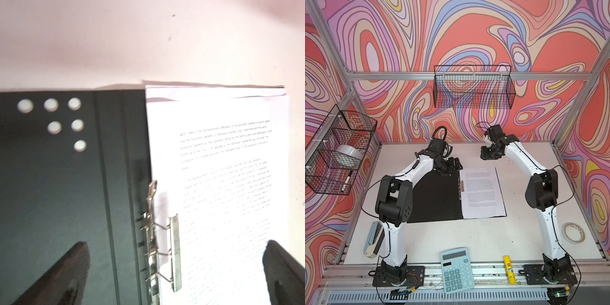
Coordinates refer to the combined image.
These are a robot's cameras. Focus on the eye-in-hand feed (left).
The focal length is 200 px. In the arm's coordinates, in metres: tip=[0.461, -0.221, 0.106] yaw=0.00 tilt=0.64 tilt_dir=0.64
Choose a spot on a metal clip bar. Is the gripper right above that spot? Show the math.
Metal clip bar: at (174, 253)
Going straight down, the gripper lands at: (116, 195)
Error right in the picture ~ 0.058 m
Error up in the picture ~ -0.068 m
Picture right, in the arm's axes = (cos(yaw), sin(yaw)) = (cos(0.00), sin(0.00)) = (1.000, 0.000)
Picture up, in the arm's axes = (-sin(yaw), cos(yaw)) = (0.000, 1.000)
Move = error right * picture right + error up * picture up = 0.058 * (1.000, 0.000) + (-0.068) * (0.000, 1.000) = (0.058, -0.068) m
Goal = tip + move = (0.461, -0.221) + (0.058, -0.068) = (0.519, -0.289) m
Distance to move = sqrt(0.058**2 + (-0.068)**2) = 0.089 m
Lined up (within 0.02 m)? 0.089 >= 0.02, so no
